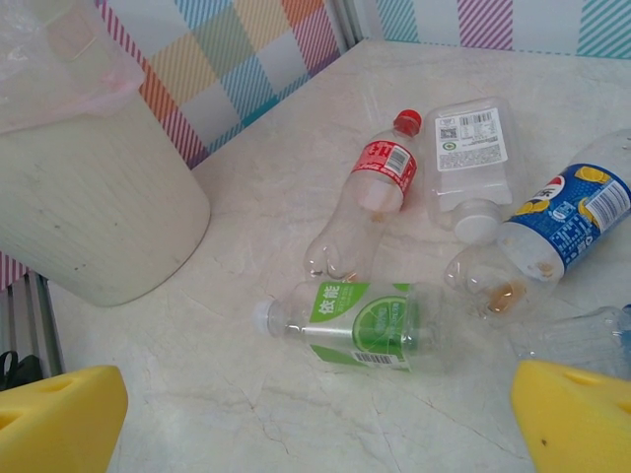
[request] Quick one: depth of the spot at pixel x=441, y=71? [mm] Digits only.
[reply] 570
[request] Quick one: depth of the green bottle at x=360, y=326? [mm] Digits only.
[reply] 277
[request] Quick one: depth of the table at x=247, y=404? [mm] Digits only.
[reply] 331
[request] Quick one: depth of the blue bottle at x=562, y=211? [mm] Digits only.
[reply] 274
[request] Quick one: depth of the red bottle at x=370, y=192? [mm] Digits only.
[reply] 376
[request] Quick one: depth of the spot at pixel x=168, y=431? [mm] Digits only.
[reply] 342
